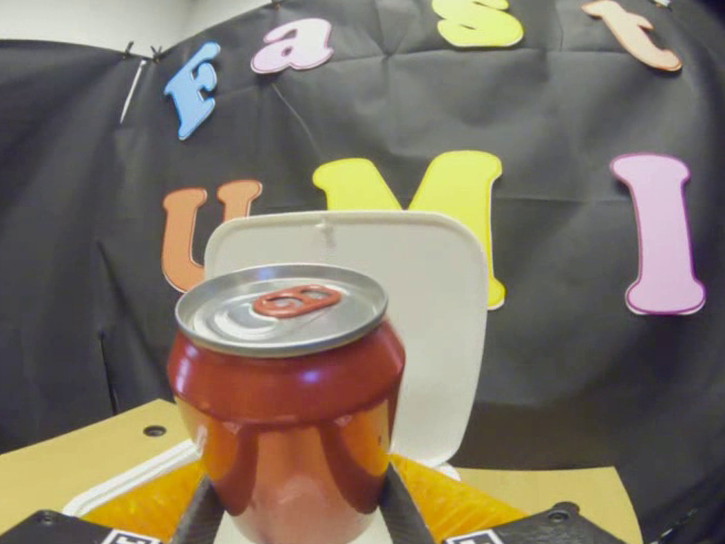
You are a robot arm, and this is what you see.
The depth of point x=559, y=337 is 48.9 centimeters.
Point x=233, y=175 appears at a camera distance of 73.9 centimeters.
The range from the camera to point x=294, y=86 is 69.2 centimeters.
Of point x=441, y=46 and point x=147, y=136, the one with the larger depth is point x=147, y=136.
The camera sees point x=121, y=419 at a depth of 64.0 centimeters.
